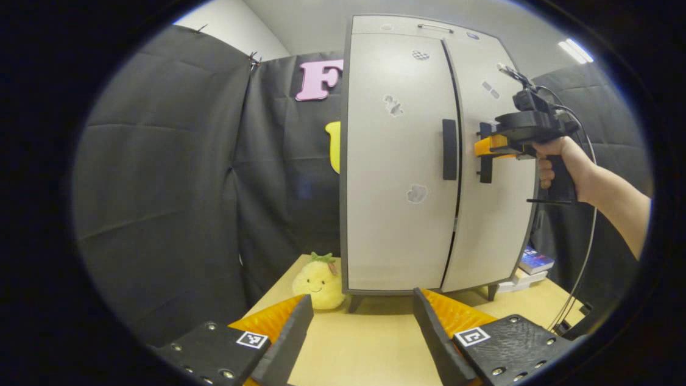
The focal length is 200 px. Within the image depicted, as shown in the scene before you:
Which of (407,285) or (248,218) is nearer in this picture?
(407,285)

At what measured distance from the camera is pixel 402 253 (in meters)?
0.435

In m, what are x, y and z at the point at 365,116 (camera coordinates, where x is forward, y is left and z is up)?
(0.401, -0.048, 0.195)

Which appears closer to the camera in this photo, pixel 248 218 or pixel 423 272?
pixel 423 272

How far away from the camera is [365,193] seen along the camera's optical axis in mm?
427

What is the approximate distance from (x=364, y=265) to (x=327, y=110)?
2.731ft

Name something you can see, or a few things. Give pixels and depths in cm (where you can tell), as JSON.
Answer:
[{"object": "shoe cabinet", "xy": [422, 176], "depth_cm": 40.1}, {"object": "table", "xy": [361, 354]}]

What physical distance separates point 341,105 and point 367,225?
0.321 meters

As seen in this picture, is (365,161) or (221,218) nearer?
(365,161)

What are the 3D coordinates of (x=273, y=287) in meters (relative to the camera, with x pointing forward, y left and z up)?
(0.622, 0.272, -0.399)

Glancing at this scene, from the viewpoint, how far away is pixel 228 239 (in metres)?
0.843

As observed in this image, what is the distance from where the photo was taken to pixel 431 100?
0.370 m

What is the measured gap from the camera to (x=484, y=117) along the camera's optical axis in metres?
0.342

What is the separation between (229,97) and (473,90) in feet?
3.570

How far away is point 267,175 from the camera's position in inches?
37.50

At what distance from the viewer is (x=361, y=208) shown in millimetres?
433

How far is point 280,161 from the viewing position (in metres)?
0.944

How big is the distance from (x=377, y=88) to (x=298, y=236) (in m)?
0.886
